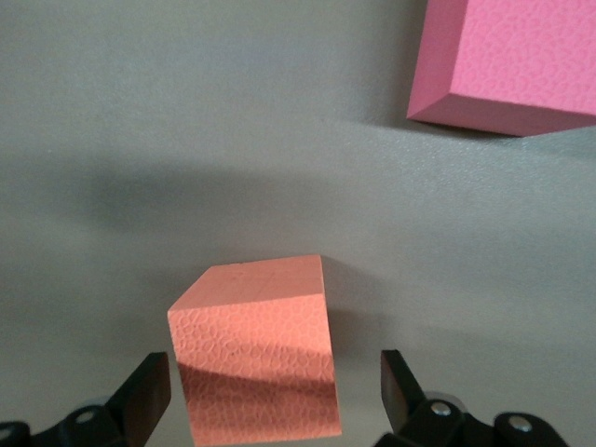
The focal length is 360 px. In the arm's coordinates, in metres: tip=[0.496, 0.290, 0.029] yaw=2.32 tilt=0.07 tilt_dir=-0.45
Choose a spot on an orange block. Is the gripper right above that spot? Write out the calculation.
Orange block: at (257, 362)
Going straight down, the gripper lands at: (276, 356)
Gap right in the image: about -0.003 m
Gap up in the image: about 0.016 m
Image right, in the arm's axes = (cos(yaw), sin(yaw)) = (cos(2.32), sin(2.32)) = (-0.681, 0.732)
Image up, in the arm's axes = (-sin(yaw), cos(yaw)) = (-0.732, -0.681)
Move = gap right * image right + gap up * image up = -0.003 * (-0.681, 0.732) + 0.016 * (-0.732, -0.681) = (-0.010, -0.013) m
New position = tip + move = (0.496, 0.290) + (-0.010, -0.013) = (0.486, 0.277) m
Distance to move = sqrt((-0.010)^2 + (-0.013)^2) = 0.016 m
Lined up (within 0.02 m)? 0.016 < 0.02, so yes
